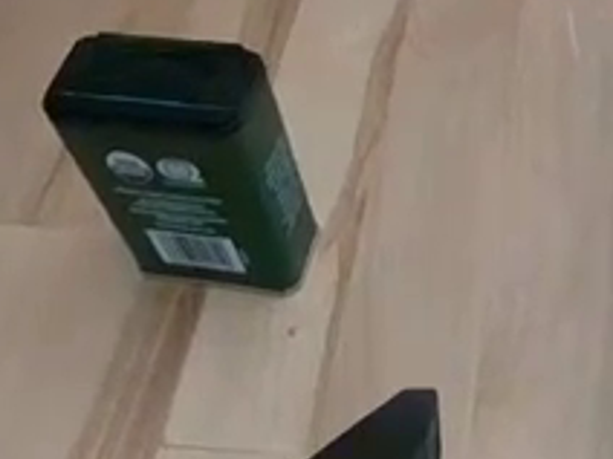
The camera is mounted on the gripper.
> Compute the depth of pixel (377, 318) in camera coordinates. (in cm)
Somewhere near 30.5 cm.
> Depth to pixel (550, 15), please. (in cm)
Roughly 37.6 cm.
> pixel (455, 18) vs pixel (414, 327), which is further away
That's pixel (455, 18).
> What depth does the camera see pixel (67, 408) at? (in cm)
30.8 cm, roughly.
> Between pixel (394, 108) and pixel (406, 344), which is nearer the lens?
Pixel (406, 344) is nearer the lens.
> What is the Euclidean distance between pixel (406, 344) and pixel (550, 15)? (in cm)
It's about 16.3 cm.
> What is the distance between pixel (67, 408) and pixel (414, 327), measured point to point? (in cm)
Straight line: 11.0 cm.
